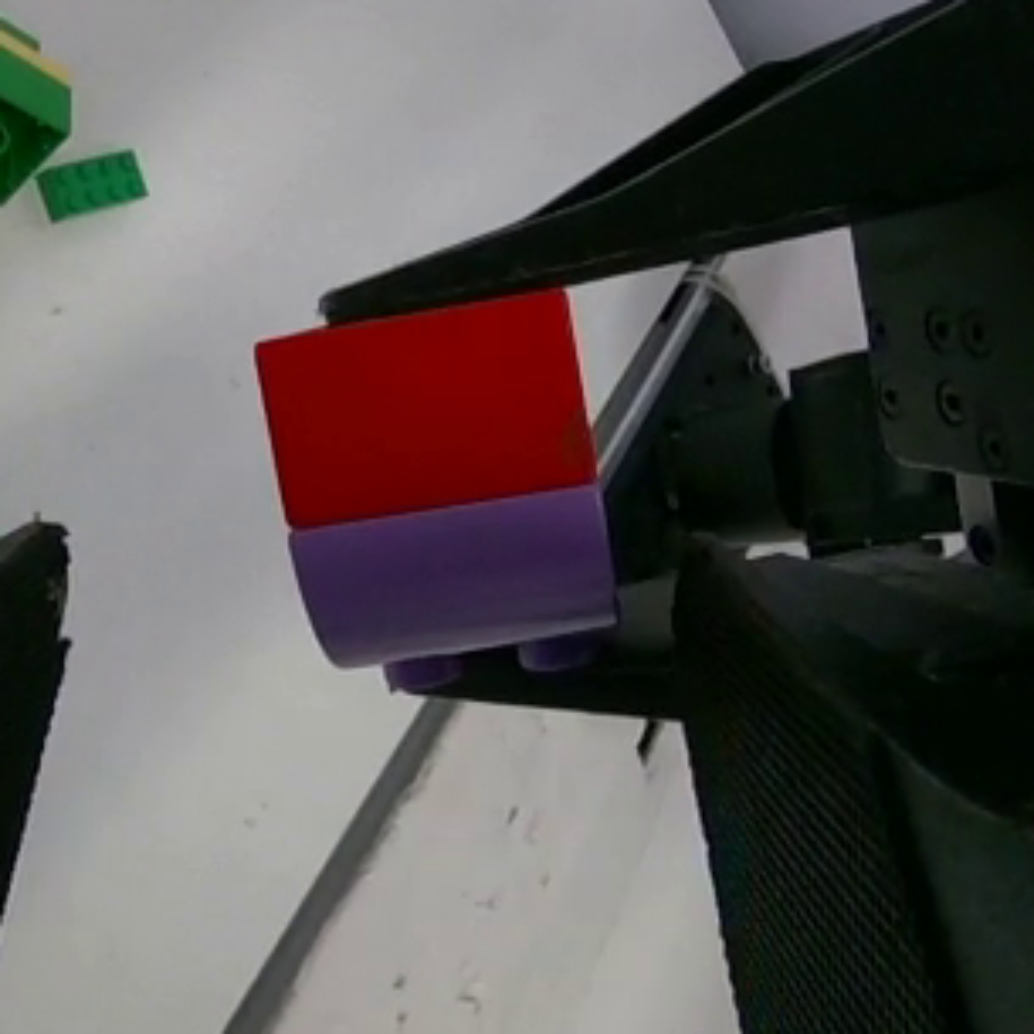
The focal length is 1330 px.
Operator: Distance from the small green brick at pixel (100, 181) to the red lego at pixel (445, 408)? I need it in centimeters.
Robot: Approx. 30.1 cm.
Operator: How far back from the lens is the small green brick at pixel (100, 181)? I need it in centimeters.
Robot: Approx. 40.8 cm.
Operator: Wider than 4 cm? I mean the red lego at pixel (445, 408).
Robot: No.
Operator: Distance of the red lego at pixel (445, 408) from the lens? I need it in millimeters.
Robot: Approx. 132 mm.
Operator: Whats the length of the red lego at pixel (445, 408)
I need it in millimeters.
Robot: Approx. 31 mm.
